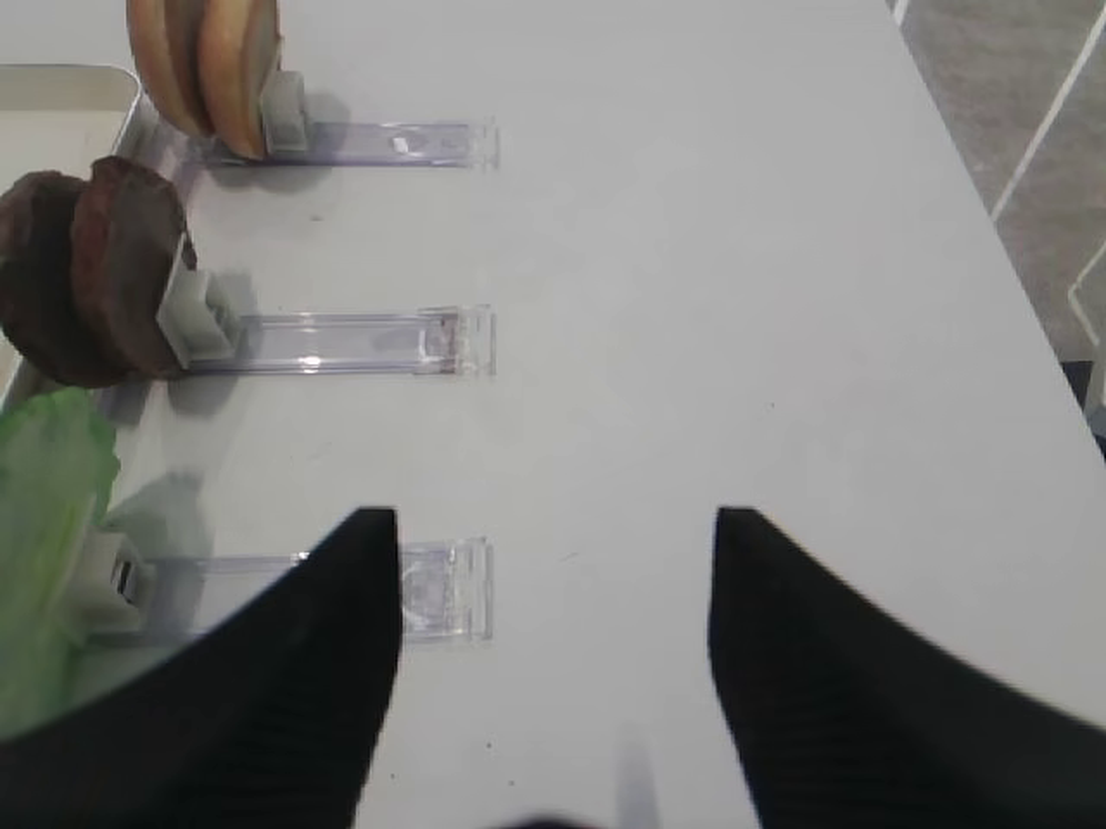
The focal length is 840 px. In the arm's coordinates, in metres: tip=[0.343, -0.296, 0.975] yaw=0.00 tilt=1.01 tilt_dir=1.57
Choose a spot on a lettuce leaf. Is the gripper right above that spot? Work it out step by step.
Lettuce leaf: at (42, 534)
Spot straight below the gripper: (546, 818)
Offset right in the image ≈ -0.161 m
Offset up in the image ≈ 0.071 m
Image right, in the arm's axes = (cos(yaw), sin(yaw)) = (cos(0.00), sin(0.00)) = (1.000, 0.000)
Image up, in the arm's axes = (-sin(yaw), cos(yaw)) = (0.000, 1.000)
Move = offset right × image right + offset up × image up = -0.161 × (1.000, 0.000) + 0.071 × (0.000, 1.000) = (-0.161, 0.071) m
Target = tip + move = (0.343, -0.296) + (-0.161, 0.071) = (0.182, -0.225) m
Distance to move = √((-0.161)² + 0.071²) = 0.176 m
Lined up (within 0.02 m)? 0.176 ≥ 0.02, so no
